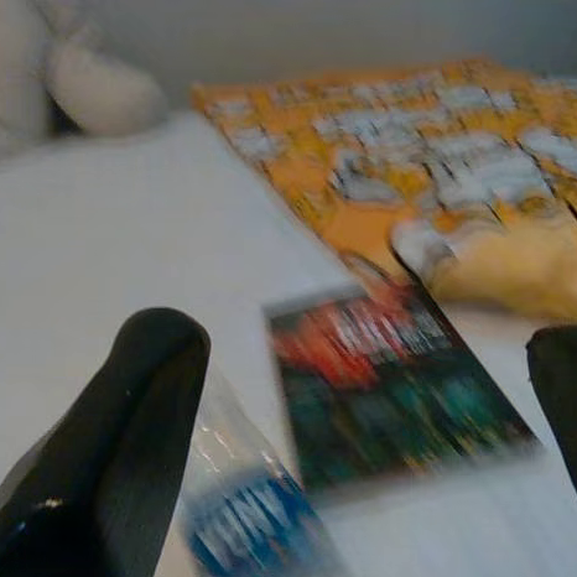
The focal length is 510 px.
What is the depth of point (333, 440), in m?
0.312
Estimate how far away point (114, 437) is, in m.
0.064
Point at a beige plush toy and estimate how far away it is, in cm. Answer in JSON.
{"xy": [19, 52], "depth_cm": 89.1}
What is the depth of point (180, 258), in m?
0.554
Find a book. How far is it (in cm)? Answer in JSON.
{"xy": [388, 393], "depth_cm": 34.1}
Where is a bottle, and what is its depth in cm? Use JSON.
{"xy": [255, 537], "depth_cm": 22.9}
